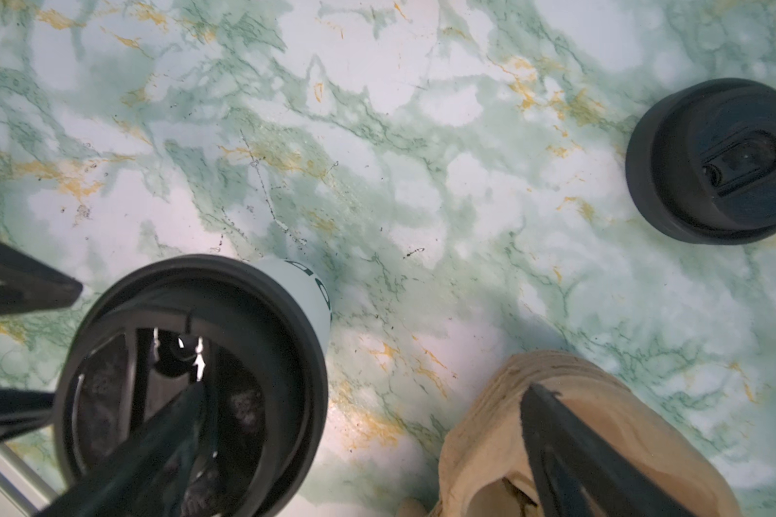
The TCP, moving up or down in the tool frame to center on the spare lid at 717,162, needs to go 3.4 cm up.
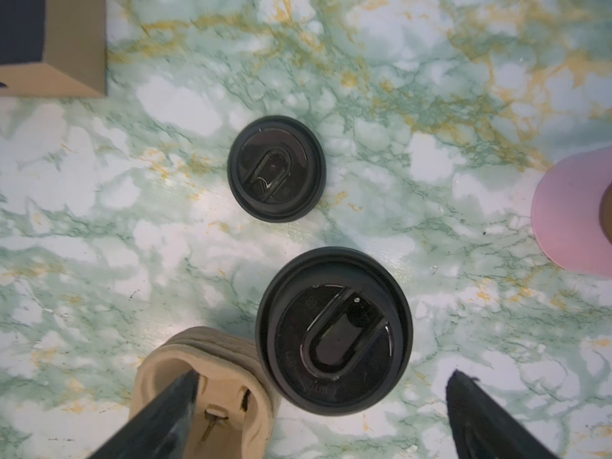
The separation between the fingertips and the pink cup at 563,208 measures 25.2 cm.
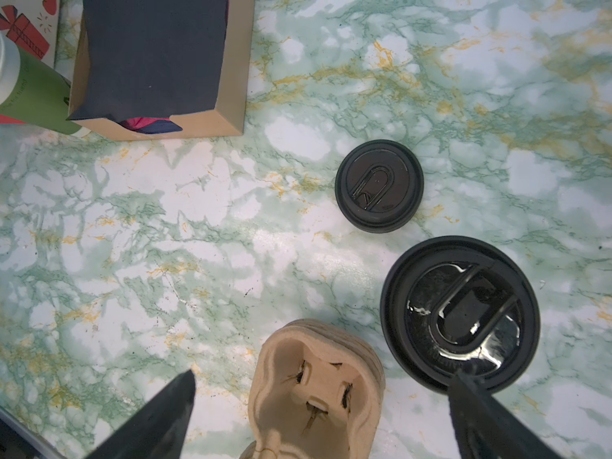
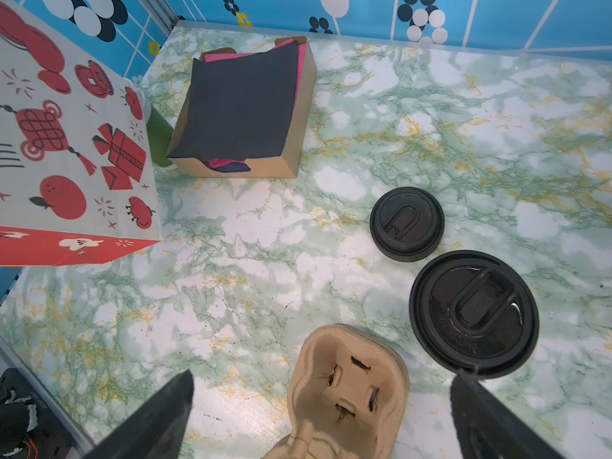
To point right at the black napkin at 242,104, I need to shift 11.5 cm to the left and 7.1 cm up.
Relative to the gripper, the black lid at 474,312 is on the right.
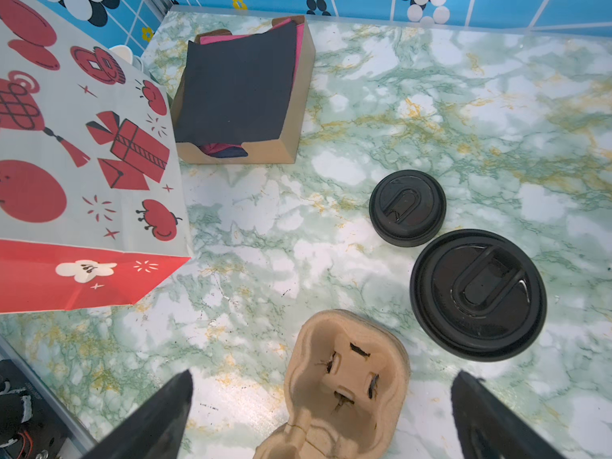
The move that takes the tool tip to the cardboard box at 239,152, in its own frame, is 11.3 cm to the left, 1.3 cm up and 34.5 cm forward.
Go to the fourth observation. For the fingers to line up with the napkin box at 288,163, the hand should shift 3.8 cm to the left.
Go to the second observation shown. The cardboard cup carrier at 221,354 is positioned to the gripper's left.
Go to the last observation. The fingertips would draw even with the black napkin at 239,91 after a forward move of 39.0 cm.
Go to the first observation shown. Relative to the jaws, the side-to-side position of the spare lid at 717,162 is 19.9 cm to the right.
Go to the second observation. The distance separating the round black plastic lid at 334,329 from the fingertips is 4.2 cm.
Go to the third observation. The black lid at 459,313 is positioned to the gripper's right.
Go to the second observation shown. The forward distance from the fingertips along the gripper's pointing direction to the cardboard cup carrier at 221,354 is 7.6 cm.
